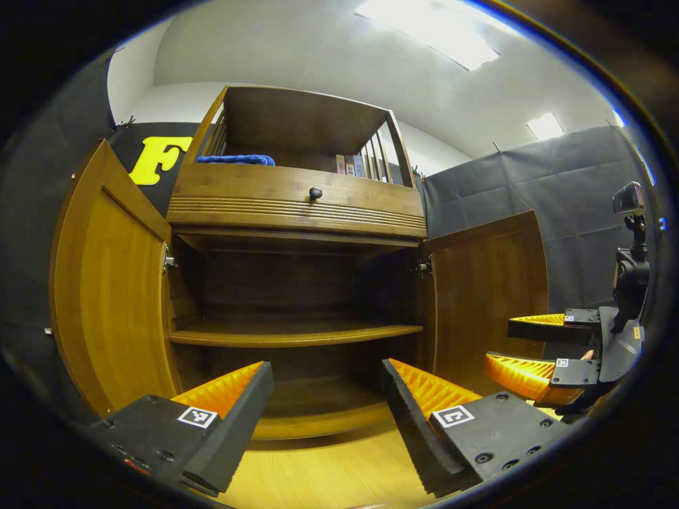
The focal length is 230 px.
Give the depth of point column 370, row 90 relative to the camera.
Approximately 1.597m
Checking: how far is the shoe cabinet @ column 298, row 212 from my camera right now?
Approximately 0.419m
Point column 160, row 183 is how far from the camera?
Approximately 0.650m
Given point column 258, row 170 and point column 413, row 157, return the one farther from the camera.
Point column 413, row 157
Find the distance between point column 496, row 208 and the camera.
Approximately 0.996m
